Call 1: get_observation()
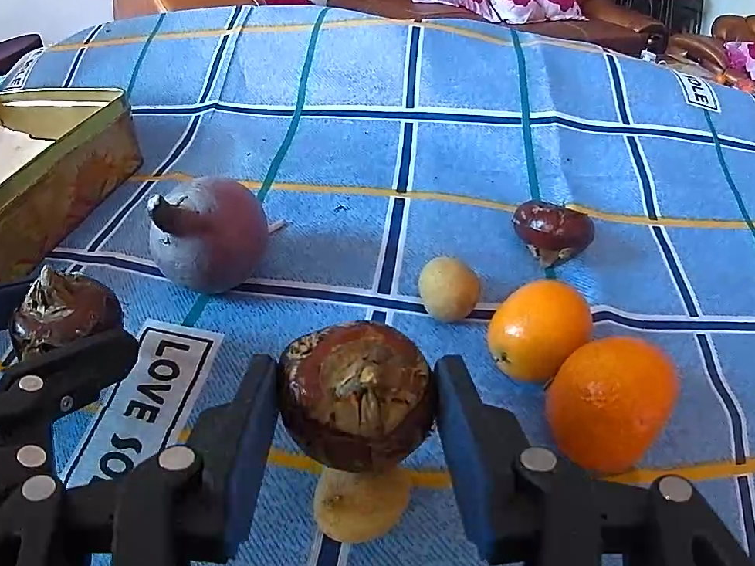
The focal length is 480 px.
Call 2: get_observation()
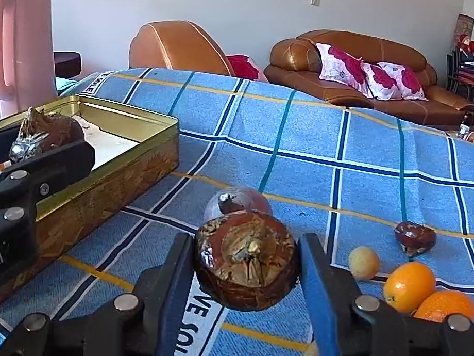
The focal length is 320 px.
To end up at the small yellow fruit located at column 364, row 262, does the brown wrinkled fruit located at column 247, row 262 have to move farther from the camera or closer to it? farther
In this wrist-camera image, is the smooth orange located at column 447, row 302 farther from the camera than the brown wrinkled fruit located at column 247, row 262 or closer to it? farther
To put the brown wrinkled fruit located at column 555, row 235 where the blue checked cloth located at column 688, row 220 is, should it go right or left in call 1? right
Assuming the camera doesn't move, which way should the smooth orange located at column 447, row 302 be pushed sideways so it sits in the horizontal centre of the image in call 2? left
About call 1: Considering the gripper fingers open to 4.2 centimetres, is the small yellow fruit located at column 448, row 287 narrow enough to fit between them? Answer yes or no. yes
